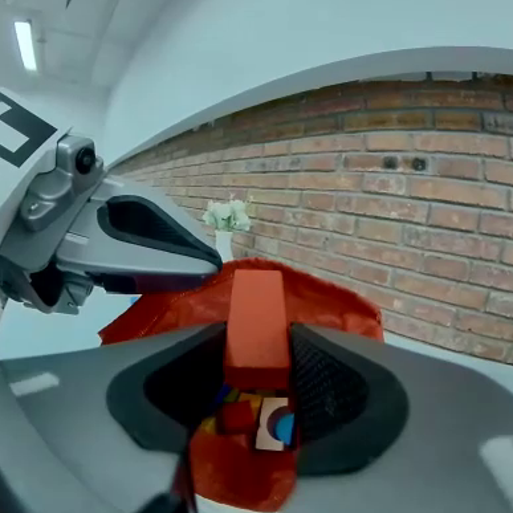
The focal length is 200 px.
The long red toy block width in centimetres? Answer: Side to side, the width of the long red toy block is about 3.0 cm.
